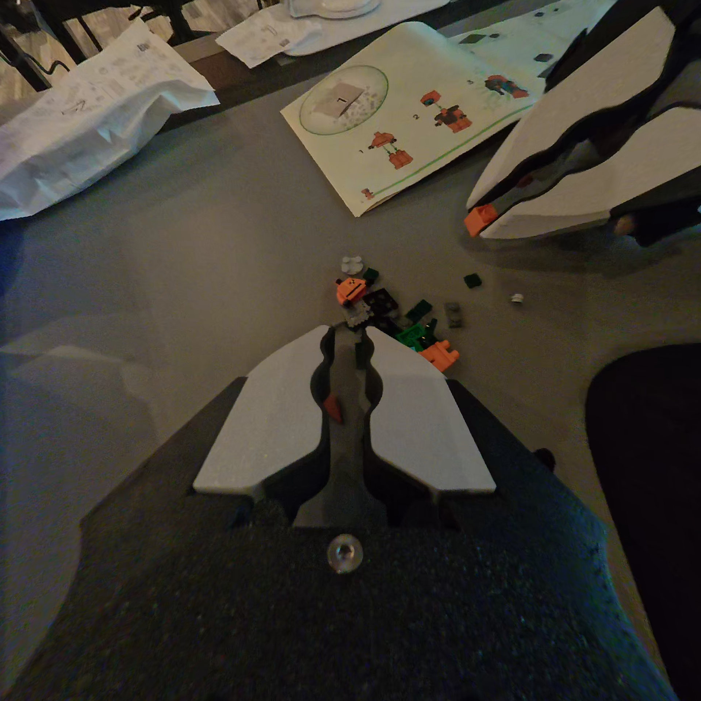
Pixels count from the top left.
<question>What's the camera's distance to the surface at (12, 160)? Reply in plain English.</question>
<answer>Roughly 228 mm from the viewpoint.</answer>
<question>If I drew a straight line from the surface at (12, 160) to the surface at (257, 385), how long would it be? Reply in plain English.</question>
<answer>314 mm</answer>
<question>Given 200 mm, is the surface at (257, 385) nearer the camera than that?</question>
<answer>Yep.</answer>
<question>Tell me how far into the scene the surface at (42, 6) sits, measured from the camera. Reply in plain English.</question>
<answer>About 1059 mm.</answer>
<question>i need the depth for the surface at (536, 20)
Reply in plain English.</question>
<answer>318 mm.</answer>
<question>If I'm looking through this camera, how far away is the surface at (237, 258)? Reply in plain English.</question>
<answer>Around 215 mm.</answer>
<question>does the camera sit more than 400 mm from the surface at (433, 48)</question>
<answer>Nope.</answer>
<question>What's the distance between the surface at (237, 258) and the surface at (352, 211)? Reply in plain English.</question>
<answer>I get 93 mm.</answer>
